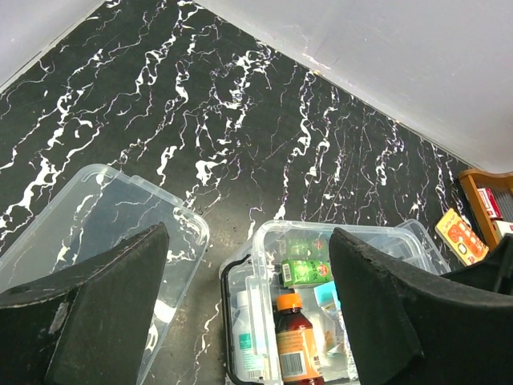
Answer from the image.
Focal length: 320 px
To approach the orange cap at column 287, row 301 from its side facing away from the gripper, should you come in from the left or right, in the camera's view?
(A) right
(B) left
Answer: A
From the camera's perspective, should a hand pushing the orange cap at column 287, row 301 sideways toward the gripper start on its right or left side?
(A) left
(B) right
Answer: B
